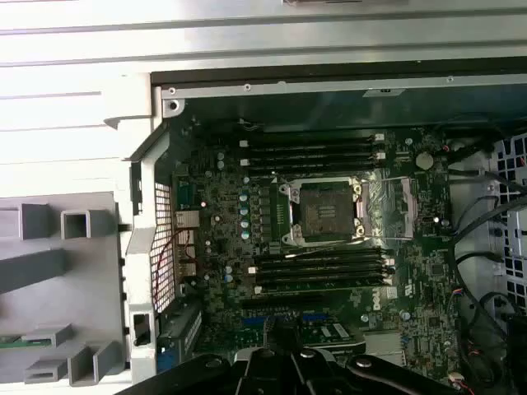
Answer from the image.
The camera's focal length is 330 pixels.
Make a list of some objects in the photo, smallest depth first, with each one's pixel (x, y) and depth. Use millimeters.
1. black cable: [521, 201]; 298 mm
2. black cable: [485, 117]; 342 mm
3. black cable: [483, 369]; 354 mm
4. black cable: [511, 185]; 355 mm
5. black cable: [454, 263]; 358 mm
6. black cable: [490, 295]; 358 mm
7. green motherboard: [347, 233]; 361 mm
8. black cable: [492, 256]; 375 mm
9. black cable: [464, 153]; 379 mm

